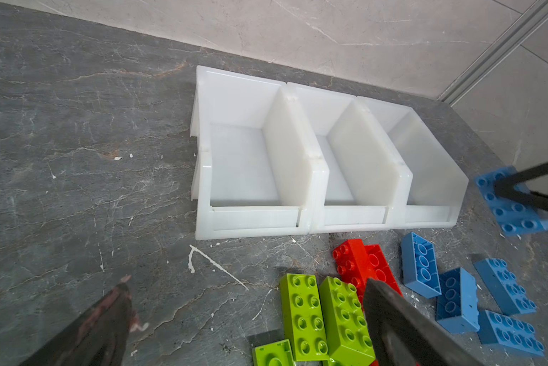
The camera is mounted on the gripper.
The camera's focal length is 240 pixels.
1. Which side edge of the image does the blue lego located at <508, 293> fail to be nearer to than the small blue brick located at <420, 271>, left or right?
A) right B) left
B
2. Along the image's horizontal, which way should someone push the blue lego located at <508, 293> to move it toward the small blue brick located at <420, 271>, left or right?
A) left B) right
A
